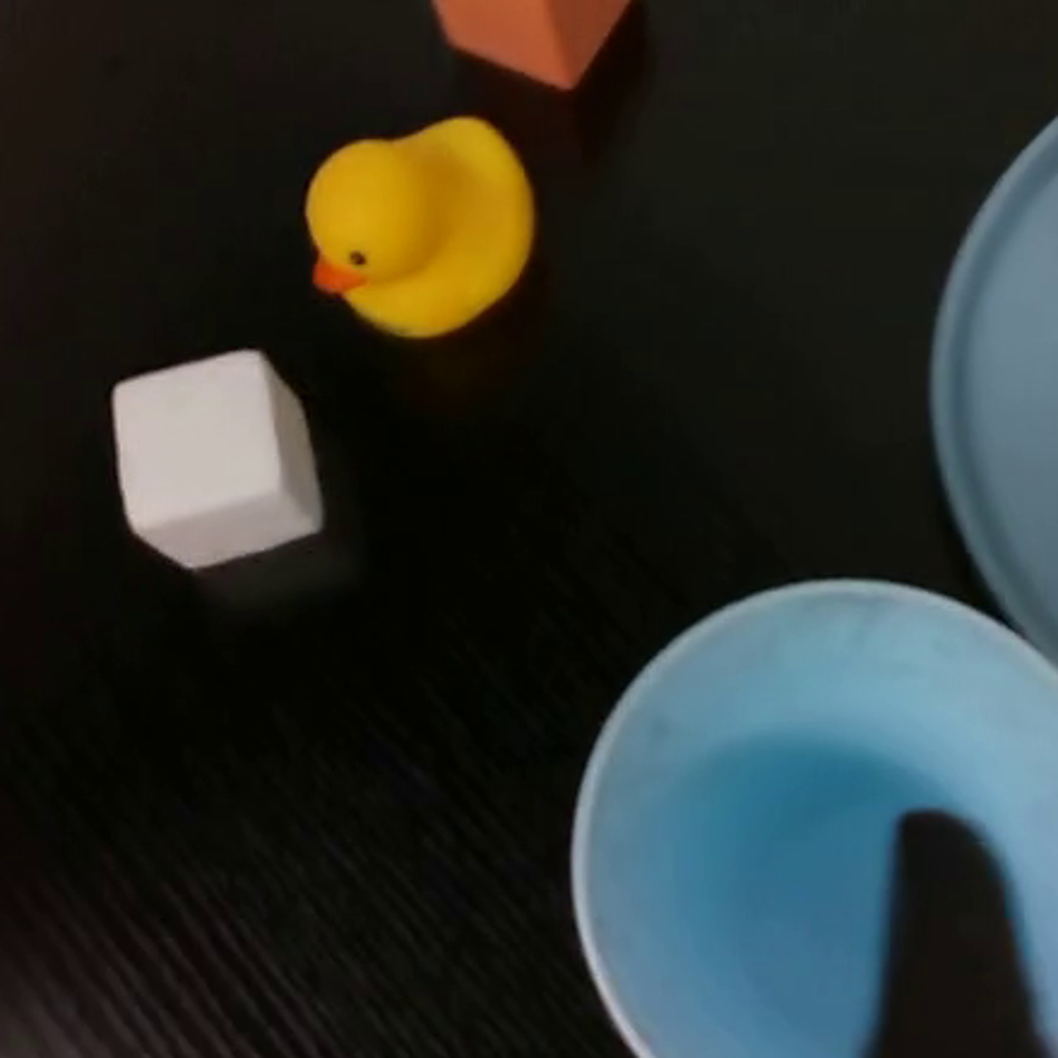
1. For a two-finger grasp, how wide is the white cube, in mm?
43 mm
2. To grasp the yellow duck, what opening width is needed, in mm?
54 mm
